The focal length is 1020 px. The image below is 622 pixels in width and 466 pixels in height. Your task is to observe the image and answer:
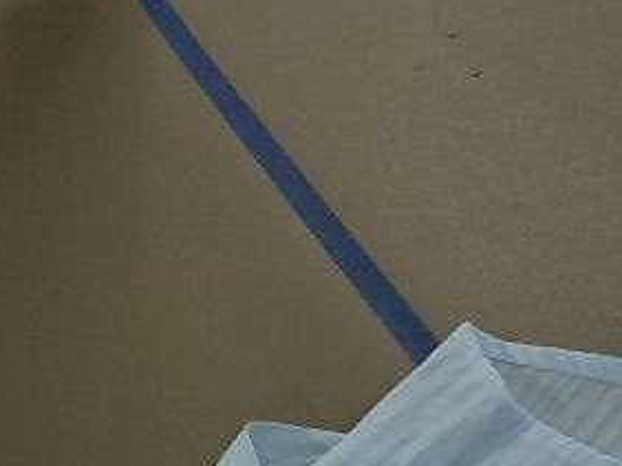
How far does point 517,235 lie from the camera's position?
32.0 centimetres

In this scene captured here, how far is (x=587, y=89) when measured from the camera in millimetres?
342

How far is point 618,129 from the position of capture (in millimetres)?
330

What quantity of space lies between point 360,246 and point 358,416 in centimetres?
6.0

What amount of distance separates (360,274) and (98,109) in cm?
14.1

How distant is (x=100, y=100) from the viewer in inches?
16.05

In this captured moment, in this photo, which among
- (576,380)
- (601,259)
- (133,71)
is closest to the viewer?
(576,380)

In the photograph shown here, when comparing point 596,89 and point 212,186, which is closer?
point 596,89

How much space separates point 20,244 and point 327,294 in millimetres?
126

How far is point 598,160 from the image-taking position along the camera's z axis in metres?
0.326

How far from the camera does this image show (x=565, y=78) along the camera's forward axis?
0.347m

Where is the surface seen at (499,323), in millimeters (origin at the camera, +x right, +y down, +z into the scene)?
(56, 27, 304)

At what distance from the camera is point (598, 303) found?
29.9 cm

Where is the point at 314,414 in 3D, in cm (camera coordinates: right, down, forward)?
(0.1, 5.5, 30.6)

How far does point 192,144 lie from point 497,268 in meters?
0.128

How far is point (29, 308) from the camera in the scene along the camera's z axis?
0.362 metres

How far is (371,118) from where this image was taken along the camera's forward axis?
1.188 ft

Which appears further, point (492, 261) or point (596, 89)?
point (596, 89)

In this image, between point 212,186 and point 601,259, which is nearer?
point 601,259

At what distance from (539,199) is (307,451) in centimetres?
10.8

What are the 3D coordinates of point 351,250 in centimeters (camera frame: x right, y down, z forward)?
(1.3, 0.6, 33.5)

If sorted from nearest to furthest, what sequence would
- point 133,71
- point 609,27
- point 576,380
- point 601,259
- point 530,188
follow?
point 576,380 → point 601,259 → point 530,188 → point 609,27 → point 133,71

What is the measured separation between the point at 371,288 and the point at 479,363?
0.046 metres
